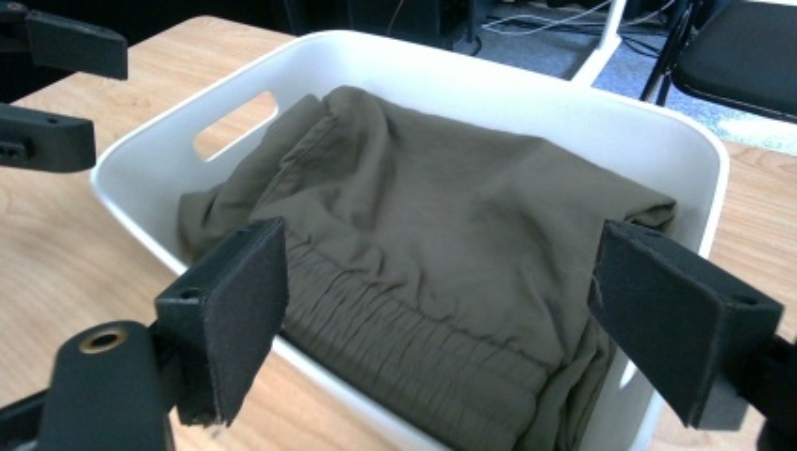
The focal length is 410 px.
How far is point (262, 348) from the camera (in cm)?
8.2
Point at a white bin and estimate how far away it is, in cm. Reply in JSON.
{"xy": [640, 139], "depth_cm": 21.8}
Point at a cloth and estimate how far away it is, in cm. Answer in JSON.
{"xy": [444, 211], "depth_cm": 27.2}
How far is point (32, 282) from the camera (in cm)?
28.6
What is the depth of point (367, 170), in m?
0.270
